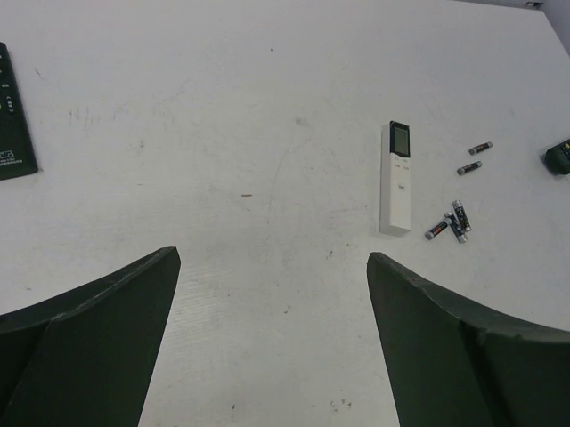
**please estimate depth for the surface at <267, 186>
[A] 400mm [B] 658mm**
[A] 400mm

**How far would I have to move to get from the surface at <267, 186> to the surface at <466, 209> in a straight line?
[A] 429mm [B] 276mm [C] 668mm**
[B] 276mm

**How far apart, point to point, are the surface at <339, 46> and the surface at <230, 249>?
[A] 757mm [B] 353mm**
[B] 353mm

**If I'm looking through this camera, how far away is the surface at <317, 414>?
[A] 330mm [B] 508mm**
[A] 330mm

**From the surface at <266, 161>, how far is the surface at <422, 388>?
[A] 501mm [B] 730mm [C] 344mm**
[C] 344mm

